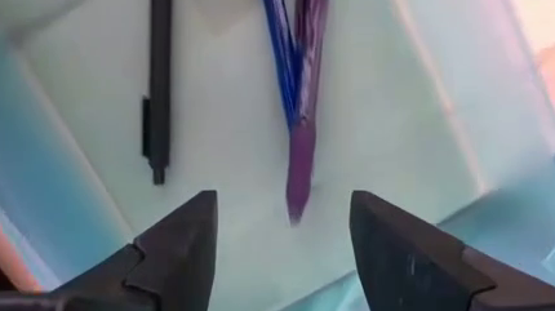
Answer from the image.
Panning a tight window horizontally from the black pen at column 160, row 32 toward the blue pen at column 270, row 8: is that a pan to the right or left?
right
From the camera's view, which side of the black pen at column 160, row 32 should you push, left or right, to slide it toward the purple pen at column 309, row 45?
left
